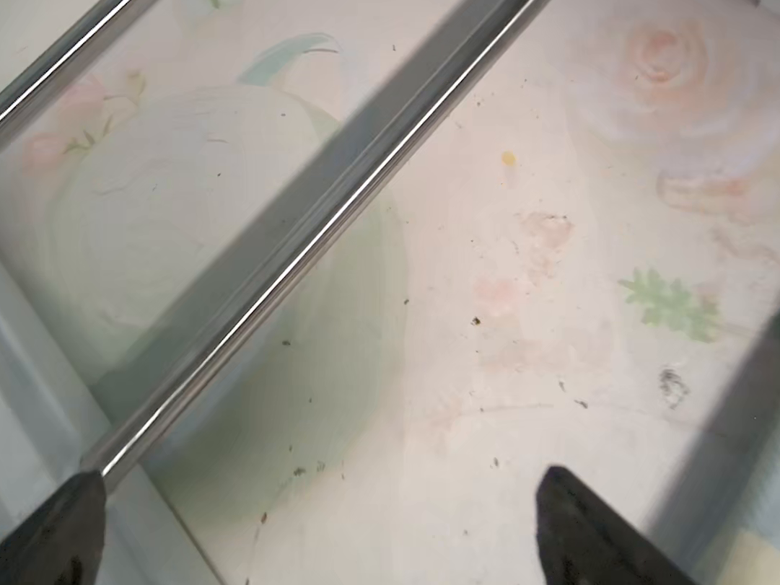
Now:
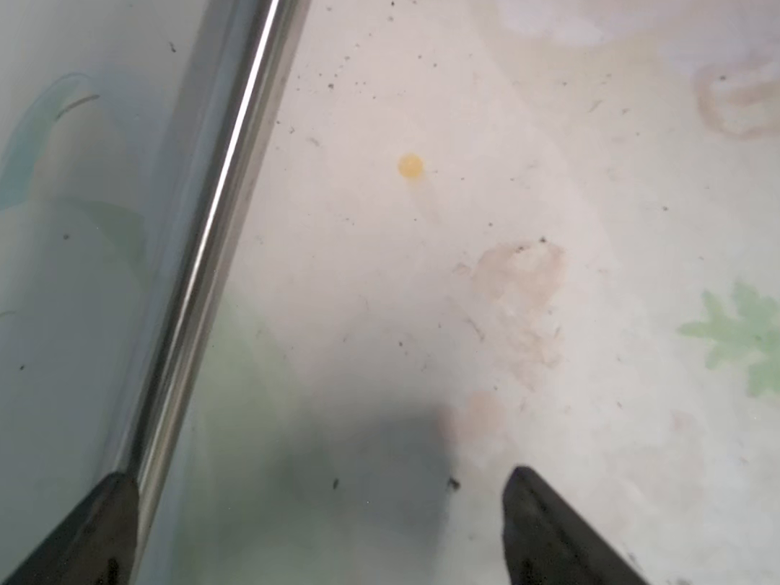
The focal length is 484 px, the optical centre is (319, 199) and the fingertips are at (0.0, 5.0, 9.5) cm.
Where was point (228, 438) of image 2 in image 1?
[347, 257]
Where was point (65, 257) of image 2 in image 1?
[278, 125]
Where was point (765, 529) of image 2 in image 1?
[631, 386]
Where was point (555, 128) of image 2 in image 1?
[587, 169]
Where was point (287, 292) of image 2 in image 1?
[415, 193]
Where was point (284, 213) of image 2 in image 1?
[430, 154]
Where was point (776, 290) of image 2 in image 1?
[667, 278]
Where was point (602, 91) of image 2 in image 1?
[615, 162]
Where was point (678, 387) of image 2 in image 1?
[609, 307]
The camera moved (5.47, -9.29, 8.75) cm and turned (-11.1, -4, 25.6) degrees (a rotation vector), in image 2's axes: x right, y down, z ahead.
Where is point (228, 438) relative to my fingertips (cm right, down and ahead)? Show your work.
In image 1: (347, 257)
Lens distortion: small
With the camera's turn undone = (347, 257) rotated by (11.1, 4, -25.6) degrees = (382, 141)
Parallax in y = 141 - 438 = -297 px
Pixels from centre = 141 - 199 = -58 px
Depth = (focal length · move down - pixels from centre · move ahead) / parallax = (484 · (-9.29) - (-58) · 8.75) / (-297) = (-4496.36 - (-507.5)) / (-297) = -3988.86 / (-297) = 13.4 cm
Right of the camera ≈ -2.5 cm
Down from the camera ≈ 6.2 cm
From the fingertips = (right, down, depth) - fingertips = (-2.5, 6.2, 13.4) - (0.0, 5.0, 9.5) = (-2.5, 1.2, 3.9) cm
Between the fingers? no
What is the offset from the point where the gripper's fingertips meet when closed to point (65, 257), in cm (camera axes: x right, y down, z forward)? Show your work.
In image 1: (278, 125)
Lens distortion: small
With the camera's turn undone = (278, 125) rotated by (11.1, 4, -25.6) degrees = (260, 48)
Parallax in y = 48 - 257 = -209 px
Pixels from centre = 48 - 199 = -151 px
Depth = (focal length · move down - pixels from centre · move ahead) / parallax = (484 · (-9.29) - (-151) · 8.75) / (-209) = (-4496.36 - (-1321.25)) / (-209) = -3175.11 / (-209) = 15.2 cm
Right of the camera = (x - centre x) · depth / focal length = (65 - 319) · 15.2 / 484 = -8.0 cm
Down from the camera = (y - centre y) · depth / focal length = (257 - 199) · 15.2 / 484 = 1.8 cm
From the fingertips = (right, down, depth) - fingertips = (-8.0, 1.8, 15.2) - (0.0, 5.0, 9.5) = (-8.0, -3.2, 5.7) cm
Between the fingers? no
